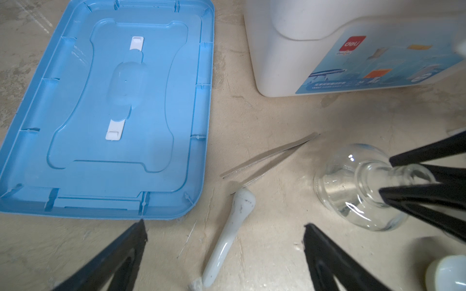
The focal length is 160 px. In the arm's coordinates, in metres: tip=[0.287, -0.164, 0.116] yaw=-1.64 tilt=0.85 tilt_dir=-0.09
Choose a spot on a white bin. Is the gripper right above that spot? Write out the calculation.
White bin: at (284, 55)
Where the gripper would land: (220, 222)
Offset right in the image ~ 0.060 m
Offset up in the image ~ 0.142 m
Image right, in the arm's axes = (cos(yaw), sin(yaw)) = (cos(-1.64), sin(-1.64)) = (-0.069, -0.998)
Image up, in the arm's axes = (-sin(yaw), cos(yaw)) = (0.998, -0.069)
Move = offset right * image right + offset up * image up = 0.060 * (-0.069, -0.998) + 0.142 * (0.998, -0.069) = (0.138, -0.070) m
Target = tip + move = (0.287, -0.164) + (0.138, -0.070) = (0.425, -0.234) m
Length of the move = sqrt(0.138**2 + (-0.070)**2) = 0.155 m
Lined up (within 0.02 m)? 0.155 >= 0.02, so no
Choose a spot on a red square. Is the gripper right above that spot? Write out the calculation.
Red square: at (352, 43)
Where the gripper would land: (220, 222)
Offset right in the image ~ 0.117 m
Offset up in the image ~ 0.141 m
Image right, in the arm's axes = (cos(yaw), sin(yaw)) = (cos(-1.64), sin(-1.64)) = (-0.069, -0.998)
Image up, in the arm's axes = (-sin(yaw), cos(yaw)) = (0.998, -0.069)
Move = offset right * image right + offset up * image up = 0.117 * (-0.069, -0.998) + 0.141 * (0.998, -0.069) = (0.133, -0.126) m
Target = tip + move = (0.287, -0.164) + (0.133, -0.126) = (0.420, -0.290) m
Length of the move = sqrt(0.133**2 + (-0.126)**2) = 0.183 m
Lined up (within 0.02 m)? 0.183 >= 0.02, so no
